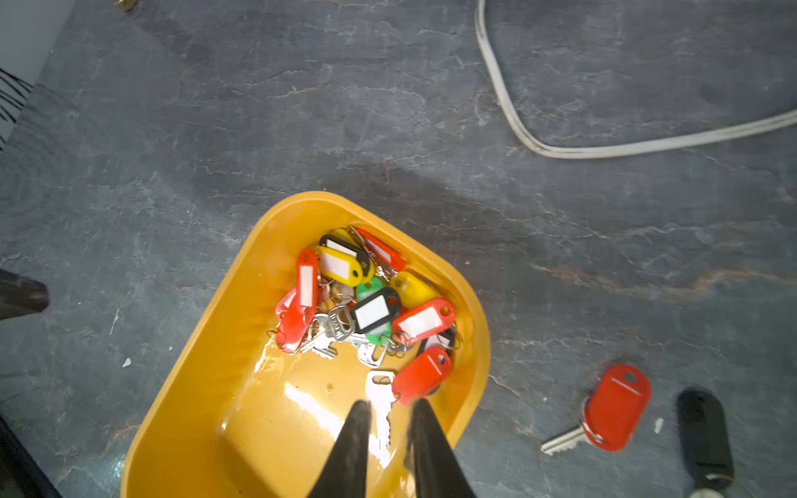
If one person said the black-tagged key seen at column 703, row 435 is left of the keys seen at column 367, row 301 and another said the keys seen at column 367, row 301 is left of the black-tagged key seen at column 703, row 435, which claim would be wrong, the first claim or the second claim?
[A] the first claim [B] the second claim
[A] the first claim
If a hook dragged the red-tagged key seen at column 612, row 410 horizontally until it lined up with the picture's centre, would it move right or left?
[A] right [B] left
[B] left
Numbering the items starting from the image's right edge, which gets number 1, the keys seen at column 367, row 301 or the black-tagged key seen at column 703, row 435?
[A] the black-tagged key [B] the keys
[A] the black-tagged key
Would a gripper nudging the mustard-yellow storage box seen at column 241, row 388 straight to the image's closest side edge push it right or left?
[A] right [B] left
[B] left
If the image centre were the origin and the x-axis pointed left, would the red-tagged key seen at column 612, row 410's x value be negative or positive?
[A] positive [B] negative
[B] negative
